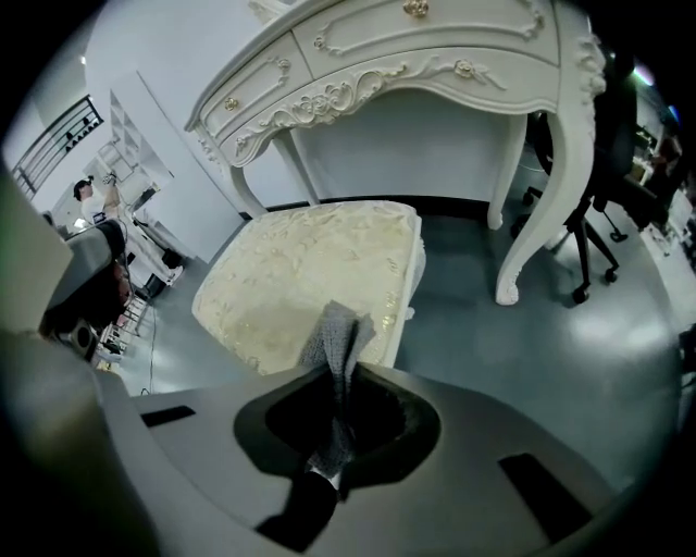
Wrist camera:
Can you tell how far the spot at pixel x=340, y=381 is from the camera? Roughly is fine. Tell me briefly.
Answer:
From where the picture was taken, the spot at pixel x=340, y=381 is about 9 cm away.
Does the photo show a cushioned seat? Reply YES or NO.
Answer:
YES.
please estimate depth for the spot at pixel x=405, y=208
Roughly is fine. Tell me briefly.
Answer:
The estimated depth of the spot at pixel x=405, y=208 from the camera is 19 cm.
